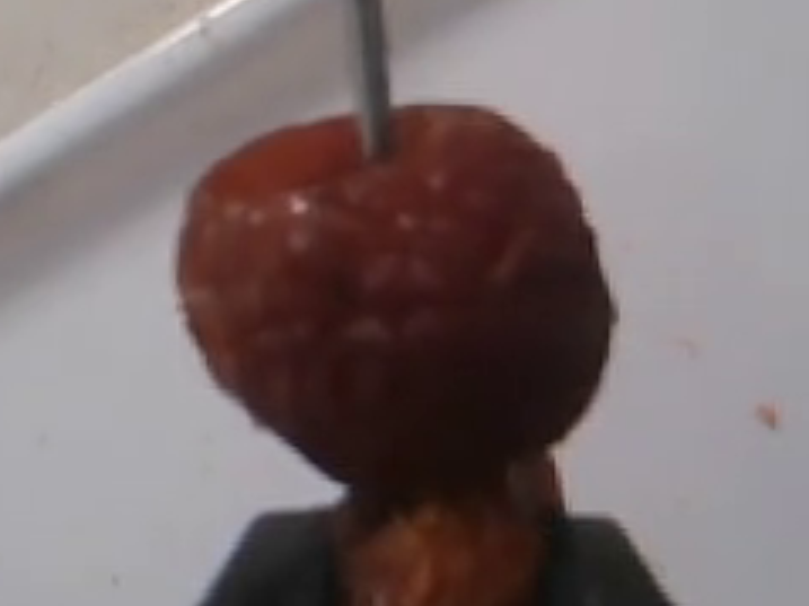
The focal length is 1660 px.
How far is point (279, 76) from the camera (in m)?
0.247
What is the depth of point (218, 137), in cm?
25.0
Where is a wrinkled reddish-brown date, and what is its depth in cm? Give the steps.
Location: (404, 309)
Edge pixels: (202, 346), (598, 257)
Apparent span = √((598 - 202)² + (346 - 257)²) = 406 px
Physical span ≈ 2.7 cm
Distance = focal length × physical span / apparent span = 1660 × 2.7 / 406 = 11.0 cm
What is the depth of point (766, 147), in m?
0.235
